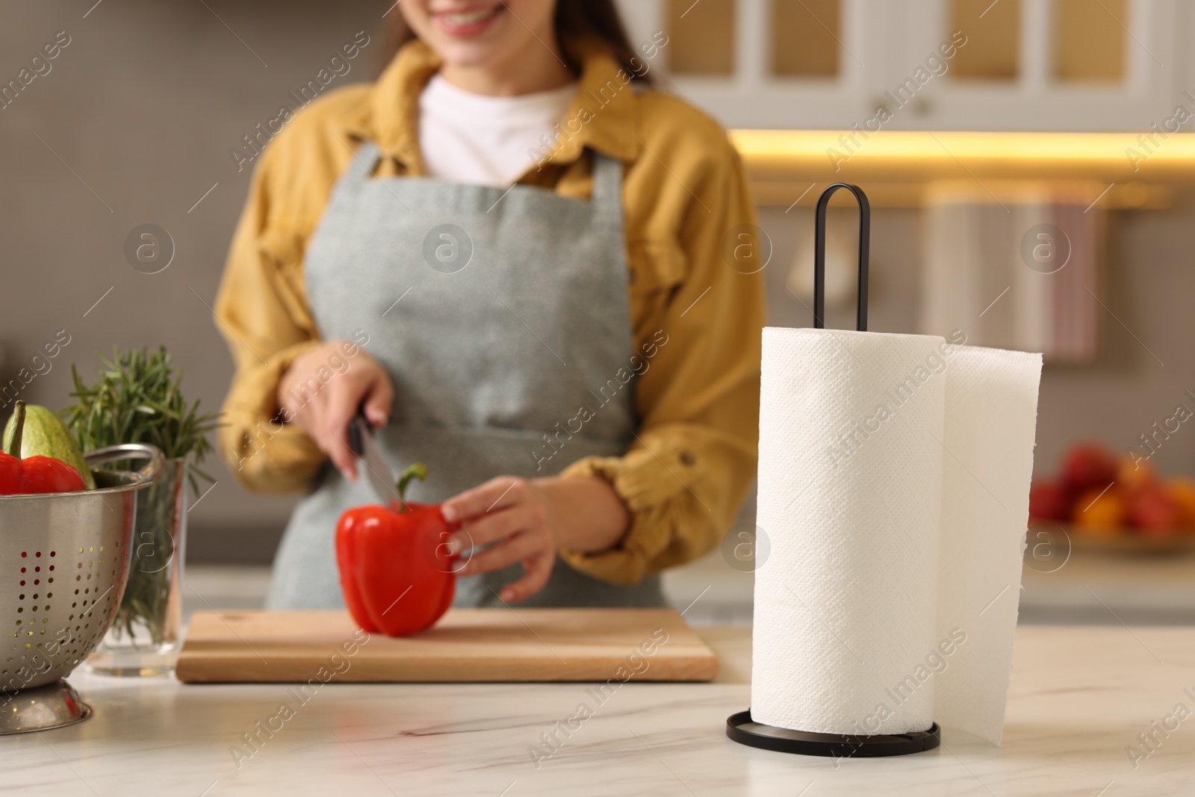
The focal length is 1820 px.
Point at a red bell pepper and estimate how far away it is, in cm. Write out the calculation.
Location: (396, 563)
Opposite edges: (394, 636), (403, 471)
Apparent size = √((403 − 394)² + (636 − 471)²) = 165 px
True size ≈ 12.1 cm
Distance from the camera = focal length × true size ÷ apparent size = 1820 × 12.1 ÷ 165 = 133.5 cm
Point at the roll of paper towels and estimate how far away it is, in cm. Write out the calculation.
Location: (890, 532)
Opposite edges: (876, 733), (901, 335)
Apparent size = √((901 − 876)² + (733 − 335)²) = 399 px
True size ≈ 22.4 cm
Distance from the camera = focal length × true size ÷ apparent size = 1820 × 22.4 ÷ 399 = 102.2 cm
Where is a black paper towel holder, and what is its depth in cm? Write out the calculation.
Location: (804, 737)
Opposite edges: (827, 752), (846, 183)
Apparent size = √((846 − 827)² + (752 − 183)²) = 569 px
True size ≈ 32.4 cm
Distance from the camera = focal length × true size ÷ apparent size = 1820 × 32.4 ÷ 569 = 103.6 cm
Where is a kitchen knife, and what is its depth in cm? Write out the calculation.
Location: (372, 459)
Opposite edges: (354, 418), (391, 502)
Apparent size = √((391 − 354)² + (502 − 418)²) = 92 px
True size ≈ 7.3 cm
Distance from the camera = focal length × true size ÷ apparent size = 1820 × 7.3 ÷ 92 = 144.4 cm
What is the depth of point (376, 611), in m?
1.288
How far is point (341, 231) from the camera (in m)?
1.616
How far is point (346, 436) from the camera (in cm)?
146.0
